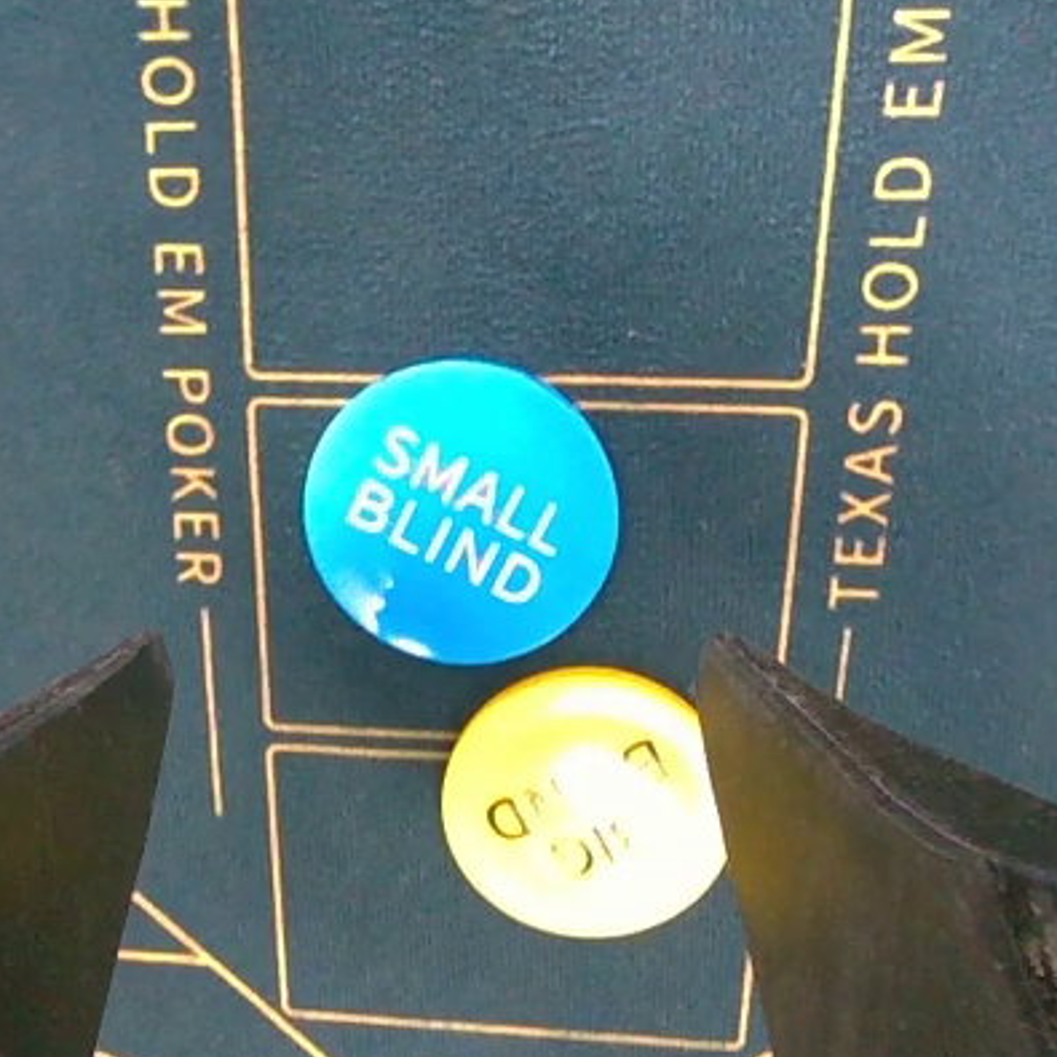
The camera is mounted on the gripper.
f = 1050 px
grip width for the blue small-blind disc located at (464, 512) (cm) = 5
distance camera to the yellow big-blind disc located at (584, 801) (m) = 0.18
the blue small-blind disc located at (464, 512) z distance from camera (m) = 0.17
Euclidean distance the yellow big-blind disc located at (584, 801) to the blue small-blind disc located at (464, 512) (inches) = 2
